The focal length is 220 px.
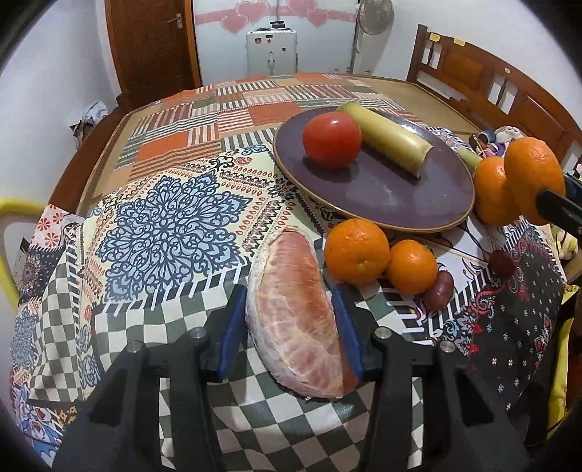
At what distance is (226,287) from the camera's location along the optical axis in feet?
0.424

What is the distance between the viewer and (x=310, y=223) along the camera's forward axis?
0.159m

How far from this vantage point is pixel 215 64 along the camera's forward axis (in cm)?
139.6

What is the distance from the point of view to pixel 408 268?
0.106 metres

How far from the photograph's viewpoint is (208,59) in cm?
133.8

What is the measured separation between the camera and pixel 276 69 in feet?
4.280

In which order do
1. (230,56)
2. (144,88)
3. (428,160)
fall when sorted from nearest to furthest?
(428,160)
(230,56)
(144,88)

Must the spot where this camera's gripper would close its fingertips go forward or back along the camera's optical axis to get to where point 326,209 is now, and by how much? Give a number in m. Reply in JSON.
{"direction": "forward", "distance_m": 0.037}

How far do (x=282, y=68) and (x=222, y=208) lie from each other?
64.97 inches

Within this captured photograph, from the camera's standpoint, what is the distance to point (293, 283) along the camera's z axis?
106 millimetres

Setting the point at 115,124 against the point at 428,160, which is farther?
the point at 115,124

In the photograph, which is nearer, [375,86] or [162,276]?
[162,276]

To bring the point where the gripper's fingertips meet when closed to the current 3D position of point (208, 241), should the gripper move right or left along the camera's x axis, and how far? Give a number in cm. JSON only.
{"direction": "left", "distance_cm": 5.7}

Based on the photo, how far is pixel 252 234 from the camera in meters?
0.154

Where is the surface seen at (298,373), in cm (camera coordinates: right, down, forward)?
(0.3, 5.9, 8.2)

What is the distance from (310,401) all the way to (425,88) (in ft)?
5.931

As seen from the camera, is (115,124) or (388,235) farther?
(115,124)

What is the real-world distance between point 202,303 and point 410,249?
4.86 inches

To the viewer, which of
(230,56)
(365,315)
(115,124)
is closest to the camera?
(365,315)

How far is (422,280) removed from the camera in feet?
0.344

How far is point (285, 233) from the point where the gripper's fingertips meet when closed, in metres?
0.036

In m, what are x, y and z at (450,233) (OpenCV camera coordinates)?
(0.132, 0.000, 0.152)

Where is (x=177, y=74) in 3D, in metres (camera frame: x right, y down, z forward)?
(-1.211, -1.695, 1.679)

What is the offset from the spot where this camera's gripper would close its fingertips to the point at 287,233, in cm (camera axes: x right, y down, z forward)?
(-0.2, -3.5, 0.3)

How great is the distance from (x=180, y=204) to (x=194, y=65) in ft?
6.239

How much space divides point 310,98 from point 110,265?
2.859ft

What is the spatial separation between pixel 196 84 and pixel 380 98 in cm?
151.7
